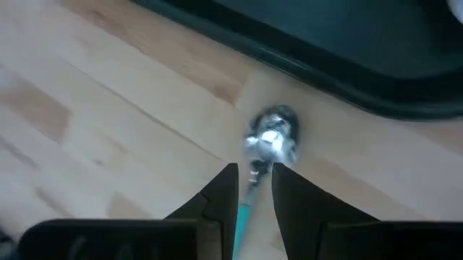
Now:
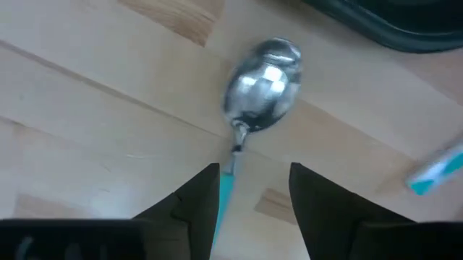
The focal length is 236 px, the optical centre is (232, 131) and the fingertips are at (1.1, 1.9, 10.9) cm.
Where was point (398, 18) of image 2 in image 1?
[380, 94]
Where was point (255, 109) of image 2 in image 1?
[264, 154]
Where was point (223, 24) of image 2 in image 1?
[248, 91]
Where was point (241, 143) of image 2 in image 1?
[255, 180]
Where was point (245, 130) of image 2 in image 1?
[258, 170]
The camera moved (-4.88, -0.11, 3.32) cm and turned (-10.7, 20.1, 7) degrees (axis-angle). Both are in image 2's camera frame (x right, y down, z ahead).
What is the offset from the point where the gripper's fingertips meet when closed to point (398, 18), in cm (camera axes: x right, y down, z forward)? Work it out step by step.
In image 1: (380, 94)
Lens distortion: small
Without the rotation = (380, 94) rotated by (10.7, -20.1, -7) degrees = (279, 43)
Parallax in x = 279 - 398 = -119 px
Pixels from centre = 279 - 232 = 47 px
Depth = (focal length · move right - pixels from centre · move ahead) / parallax = (236 · (-4.88) - 47 · 3.32) / (-119) = (-1151.68 - 156.04) / (-119) = -1307.72 / (-119) = 11.0 cm
Right of the camera ≈ 7.9 cm
Down from the camera ≈ -5.4 cm
From the fingertips = (right, down, depth) - fingertips = (7.9, -5.4, 11.0) - (1.1, 1.9, 10.9) = (6.8, -7.3, 0.1) cm
Would the fingertips close on that exact spot? no
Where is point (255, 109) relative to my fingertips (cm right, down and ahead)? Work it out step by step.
In image 1: (264, 154)
Lens distortion: small
Without the rotation = (264, 154) rotated by (10.7, -20.1, -7) degrees = (180, 111)
Parallax in x = 180 - 255 = -75 px
Pixels from centre = 180 - 232 = -52 px
Depth = (focal length · move right - pixels from centre · move ahead) / parallax = (236 · (-4.88) - (-52) · 3.32) / (-75) = (-1151.68 - (-172.64)) / (-75) = -979.04 / (-75) = 13.1 cm
Right of the camera = (x - centre x) · depth / focal length = (255 - 232) · 13.1 / 236 = 1.3 cm
Down from the camera = (y - centre y) · depth / focal length = (109 - 131) · 13.1 / 236 = -1.2 cm
From the fingertips = (right, down, depth) - fingertips = (1.3, -1.2, 13.1) - (1.1, 1.9, 10.9) = (0.2, -3.1, 2.2) cm
Would the fingertips close on that exact spot? no
